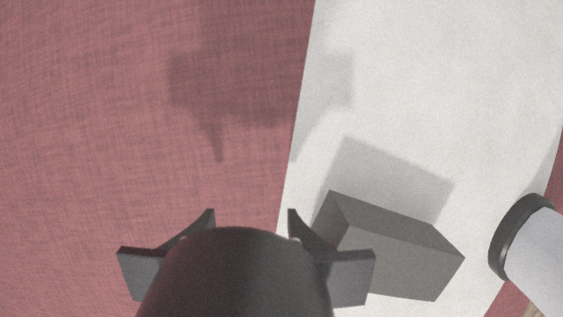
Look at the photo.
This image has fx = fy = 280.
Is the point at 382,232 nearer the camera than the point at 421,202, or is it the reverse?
Comparing how far the point at 382,232 and the point at 421,202 are from the camera, the nearer is the point at 382,232.

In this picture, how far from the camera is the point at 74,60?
The estimated depth of the point at 74,60 from the camera is 5.5 in.

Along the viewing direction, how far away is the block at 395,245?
The block at 395,245 has a depth from the camera of 5.2 in.

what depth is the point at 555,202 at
In camera coordinates, the point at 555,202 has a depth of 7.7 in.

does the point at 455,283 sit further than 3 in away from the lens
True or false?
true

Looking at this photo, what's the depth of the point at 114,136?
The estimated depth of the point at 114,136 from the camera is 6.1 in.

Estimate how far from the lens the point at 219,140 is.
The estimated depth of the point at 219,140 from the camera is 6.3 in.

